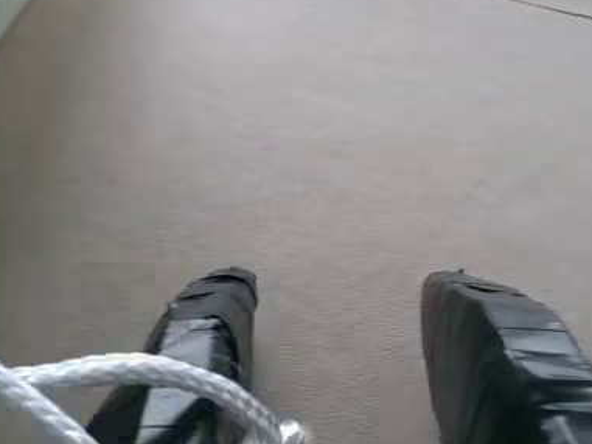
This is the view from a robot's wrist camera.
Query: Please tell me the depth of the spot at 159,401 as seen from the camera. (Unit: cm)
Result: 6.0 cm.
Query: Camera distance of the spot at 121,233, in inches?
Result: 4.6 in.
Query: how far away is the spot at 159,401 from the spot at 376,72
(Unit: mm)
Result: 129 mm.
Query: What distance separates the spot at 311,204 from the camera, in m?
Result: 0.131 m.
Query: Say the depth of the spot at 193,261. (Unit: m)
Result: 0.115 m.
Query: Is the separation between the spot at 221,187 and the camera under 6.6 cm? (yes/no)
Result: No.
